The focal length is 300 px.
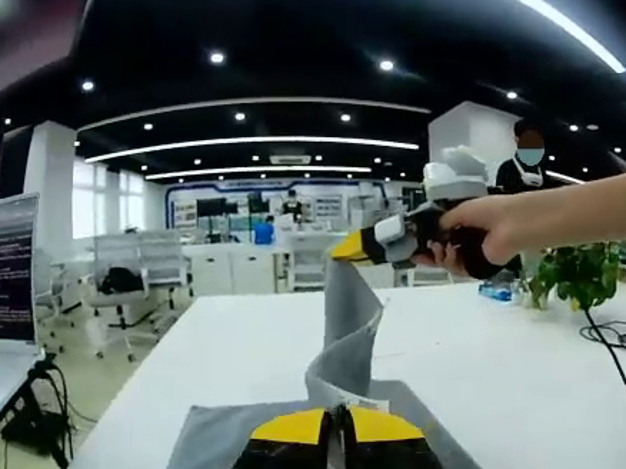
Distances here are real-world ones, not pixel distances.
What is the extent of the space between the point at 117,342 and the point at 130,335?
0.531ft

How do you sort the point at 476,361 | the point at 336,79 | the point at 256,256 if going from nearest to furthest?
the point at 476,361
the point at 256,256
the point at 336,79

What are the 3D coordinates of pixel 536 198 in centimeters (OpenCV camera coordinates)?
(19.4, -3.9, 21.4)

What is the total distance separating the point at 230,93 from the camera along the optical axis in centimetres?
379.9

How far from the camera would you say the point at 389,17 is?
2.32 m

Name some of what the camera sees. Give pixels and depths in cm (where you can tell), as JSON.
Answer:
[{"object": "tall strip", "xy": [348, 325]}, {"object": "white table", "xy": [502, 383], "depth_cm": 43.1}, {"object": "potted plant", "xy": [582, 275], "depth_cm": 62.7}, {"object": "grey towel", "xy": [223, 442], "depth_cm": 33.3}]

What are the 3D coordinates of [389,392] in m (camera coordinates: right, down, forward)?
(0.128, 0.271, 0.460)

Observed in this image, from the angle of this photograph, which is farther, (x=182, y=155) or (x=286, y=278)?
(x=182, y=155)

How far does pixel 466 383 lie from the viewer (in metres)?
0.46

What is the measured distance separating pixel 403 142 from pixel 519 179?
4.04 m

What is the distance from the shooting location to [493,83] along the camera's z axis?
3.01 m

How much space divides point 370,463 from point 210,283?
2.92 meters

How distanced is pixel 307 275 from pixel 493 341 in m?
2.37

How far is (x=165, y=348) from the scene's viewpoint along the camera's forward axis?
0.65 meters

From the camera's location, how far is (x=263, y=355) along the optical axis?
24.94 inches

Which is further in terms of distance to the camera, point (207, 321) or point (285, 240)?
point (285, 240)

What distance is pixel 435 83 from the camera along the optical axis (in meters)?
3.36

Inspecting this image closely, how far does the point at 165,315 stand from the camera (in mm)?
3094
